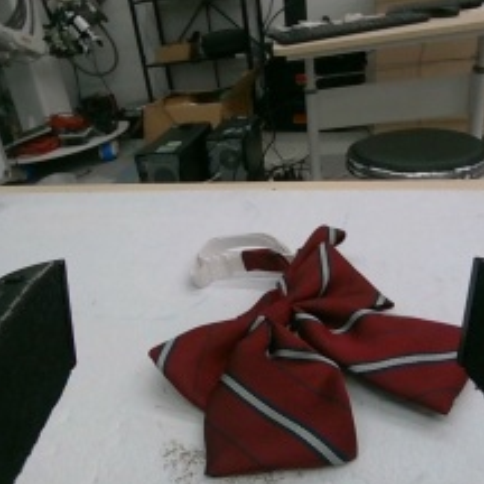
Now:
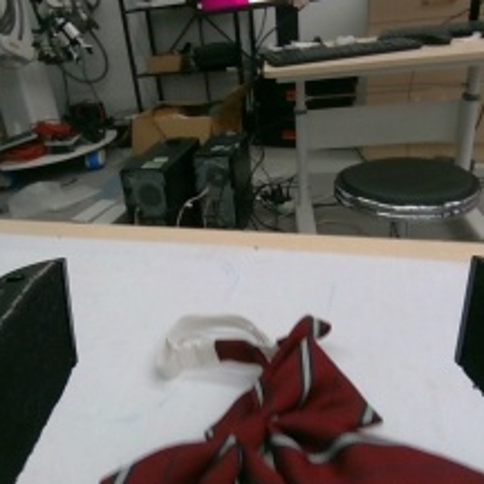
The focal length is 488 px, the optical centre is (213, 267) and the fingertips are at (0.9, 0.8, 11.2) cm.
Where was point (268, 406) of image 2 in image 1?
[292, 294]
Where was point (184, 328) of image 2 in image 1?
[212, 247]
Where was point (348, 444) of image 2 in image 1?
[362, 315]
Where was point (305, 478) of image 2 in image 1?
[327, 340]
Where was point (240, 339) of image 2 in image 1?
[264, 248]
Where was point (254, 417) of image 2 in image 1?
[280, 303]
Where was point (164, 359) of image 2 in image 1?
[196, 270]
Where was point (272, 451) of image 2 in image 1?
[297, 324]
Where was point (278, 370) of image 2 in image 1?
[299, 268]
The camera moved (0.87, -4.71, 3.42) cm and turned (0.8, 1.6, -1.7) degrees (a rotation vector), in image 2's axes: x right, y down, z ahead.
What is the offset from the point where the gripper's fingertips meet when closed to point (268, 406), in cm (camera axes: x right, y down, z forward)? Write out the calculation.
Same point in image 1: (292, 294)
Lens distortion: small
Without the rotation = (292, 294) rotated by (-0.8, -1.6, 1.7) degrees = (277, 303)
Parallax in y = 303 - 406 = -103 px
Pixels from centre = 303 - 267 = 36 px
Depth = (focal length * move down - pixels from centre * move ahead) / parallax = (488 * (-4.71) - 36 * 3.42) / (-103) = (-2298.48 - 123.12) / (-103) = -2421.6 / (-103) = 23.5 cm
Right of the camera = (x - centre x) * depth / focal length = (268 - 213) * 23.5 / 488 = 2.6 cm
Down from the camera = (y - centre y) * depth / focal length = (406 - 267) * 23.5 / 488 = 6.7 cm
Offset = (right, down, depth) - fingertips = (2.6, 6.7, 23.5) - (0.9, 0.8, 11.2) = (1.7, 5.9, 12.3) cm
If I closed now, would that point be between the fingertips? no
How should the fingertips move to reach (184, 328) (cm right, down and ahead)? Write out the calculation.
Same point in image 1: (212, 247)
Lens distortion: small
Without the rotation = (212, 247) rotated by (-0.8, -1.6, 1.7) degrees = (199, 254)
Parallax in y = 254 - 328 = -74 px
Pixels from centre = 254 - 267 = -13 px
Depth = (focal length * move down - pixels from centre * move ahead) / parallax = (488 * (-4.71) - (-13) * 3.42) / (-74) = (-2298.48 - (-44.46)) / (-74) = -2254.02 / (-74) = 30.5 cm
Right of the camera = (x - centre x) * depth / focal length = (184 - 213) * 30.5 / 488 = -1.8 cm
Down from the camera = (y - centre y) * depth / focal length = (328 - 267) * 30.5 / 488 = 3.8 cm
Offset = (right, down, depth) - fingertips = (-1.8, 3.8, 30.5) - (0.9, 0.8, 11.2) = (-2.7, 3.0, 19.3) cm
If I closed now, would that point be between the fingertips? no
